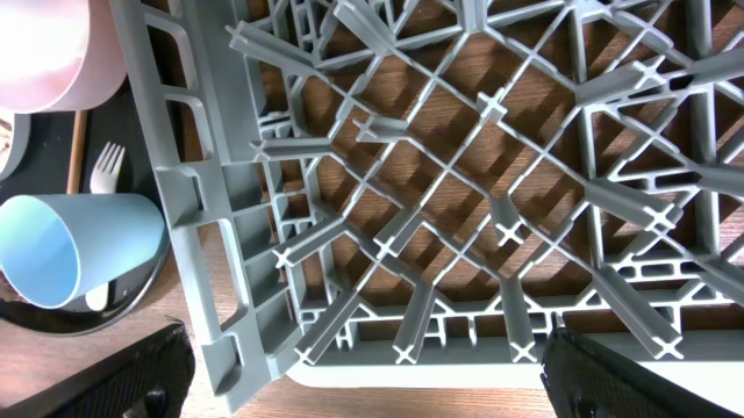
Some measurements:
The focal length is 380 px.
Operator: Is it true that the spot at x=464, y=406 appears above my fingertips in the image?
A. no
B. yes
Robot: A
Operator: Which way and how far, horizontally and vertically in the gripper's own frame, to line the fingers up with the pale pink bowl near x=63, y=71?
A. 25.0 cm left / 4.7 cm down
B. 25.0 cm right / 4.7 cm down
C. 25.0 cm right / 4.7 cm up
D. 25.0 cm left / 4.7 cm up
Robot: D
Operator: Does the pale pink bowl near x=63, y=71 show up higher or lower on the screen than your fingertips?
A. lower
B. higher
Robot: B
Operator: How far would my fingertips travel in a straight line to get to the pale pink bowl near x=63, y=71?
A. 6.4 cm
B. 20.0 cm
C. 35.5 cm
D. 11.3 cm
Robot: C
